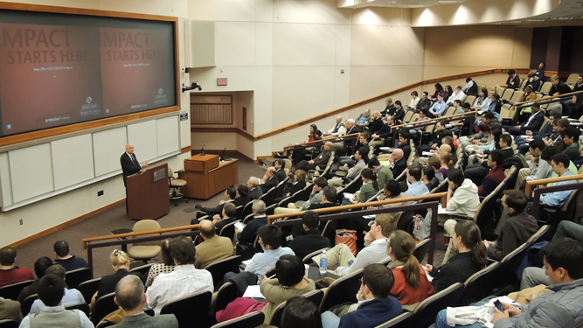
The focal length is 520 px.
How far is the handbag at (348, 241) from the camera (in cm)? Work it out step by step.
Endpoints: (354, 230), (354, 255)
Real size ≈ 25.9 cm
Size in the image = 255 − 230 = 25 px
Depth = focal length × real size / size in the image = 520 × 25.9 / 25 = 538.7 cm
